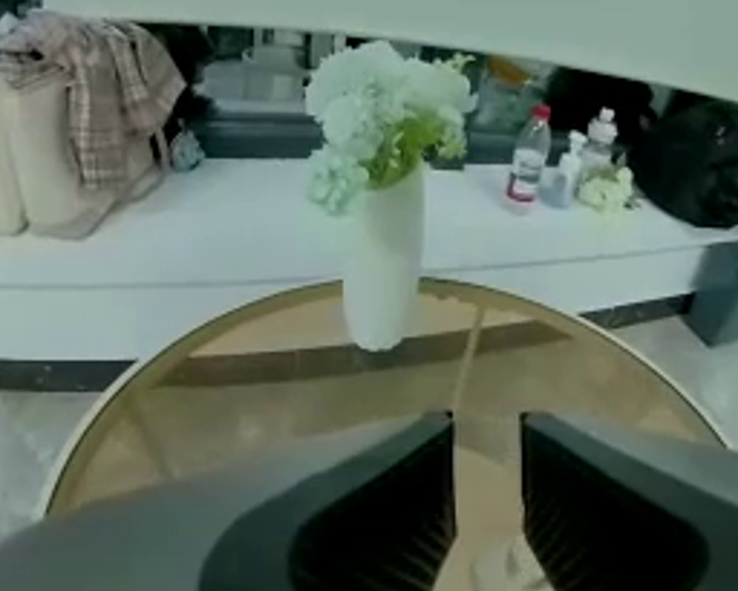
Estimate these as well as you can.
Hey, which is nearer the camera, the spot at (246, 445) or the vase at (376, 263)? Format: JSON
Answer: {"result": "vase at (376, 263)"}
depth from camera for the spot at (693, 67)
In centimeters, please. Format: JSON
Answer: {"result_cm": 78.1}
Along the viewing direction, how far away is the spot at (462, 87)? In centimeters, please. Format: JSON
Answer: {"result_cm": 28.4}
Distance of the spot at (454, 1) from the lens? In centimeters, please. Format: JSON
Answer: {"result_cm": 67.6}
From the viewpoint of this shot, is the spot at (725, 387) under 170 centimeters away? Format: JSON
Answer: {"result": true}
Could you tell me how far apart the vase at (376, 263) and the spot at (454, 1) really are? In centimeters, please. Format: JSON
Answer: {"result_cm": 60.0}
